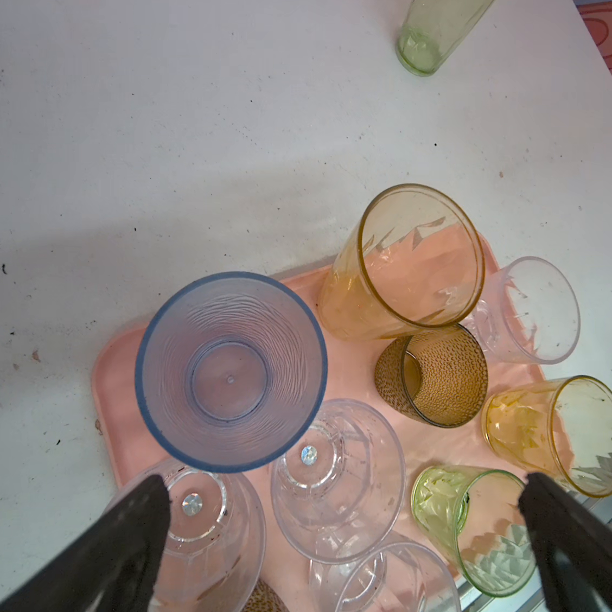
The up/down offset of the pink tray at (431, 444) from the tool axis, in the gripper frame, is 7.1 in down.
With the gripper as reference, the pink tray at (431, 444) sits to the right.
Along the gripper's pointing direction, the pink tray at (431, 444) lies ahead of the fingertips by 7.0 in.
